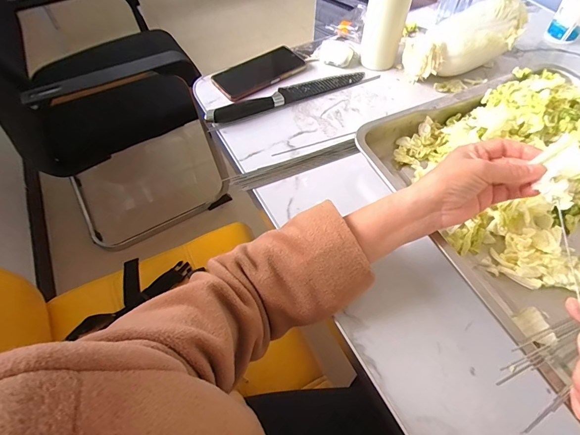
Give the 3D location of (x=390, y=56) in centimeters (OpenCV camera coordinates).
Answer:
(18.3, -29.3, 60.9)

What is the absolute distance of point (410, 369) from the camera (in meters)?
0.34

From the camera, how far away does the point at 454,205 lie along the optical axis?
1.059 feet

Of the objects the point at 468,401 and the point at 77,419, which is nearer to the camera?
the point at 77,419

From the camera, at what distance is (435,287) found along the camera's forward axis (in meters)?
0.39

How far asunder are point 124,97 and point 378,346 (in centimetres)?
86.1

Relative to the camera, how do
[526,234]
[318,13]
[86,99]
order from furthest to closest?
[318,13] > [86,99] > [526,234]

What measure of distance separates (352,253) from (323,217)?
4.9 centimetres

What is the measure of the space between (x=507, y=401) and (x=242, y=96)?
0.55m

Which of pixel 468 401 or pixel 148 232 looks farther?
pixel 148 232

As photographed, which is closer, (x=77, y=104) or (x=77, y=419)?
(x=77, y=419)

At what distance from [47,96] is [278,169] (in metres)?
0.64

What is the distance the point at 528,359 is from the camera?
293mm

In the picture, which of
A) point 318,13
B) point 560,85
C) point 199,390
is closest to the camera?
point 199,390

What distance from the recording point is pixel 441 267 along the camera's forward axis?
1.313 feet

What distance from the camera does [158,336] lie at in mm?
251

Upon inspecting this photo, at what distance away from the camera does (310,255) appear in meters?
0.33

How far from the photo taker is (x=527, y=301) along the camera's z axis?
1.236ft

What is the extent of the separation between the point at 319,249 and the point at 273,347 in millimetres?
391

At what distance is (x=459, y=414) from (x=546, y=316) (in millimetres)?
151

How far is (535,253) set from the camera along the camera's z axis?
15.36 inches

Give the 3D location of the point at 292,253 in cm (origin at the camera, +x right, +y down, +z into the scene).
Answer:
(0.2, 3.7, 34.6)

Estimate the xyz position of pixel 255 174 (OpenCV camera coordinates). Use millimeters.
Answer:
(-51, -63, 485)
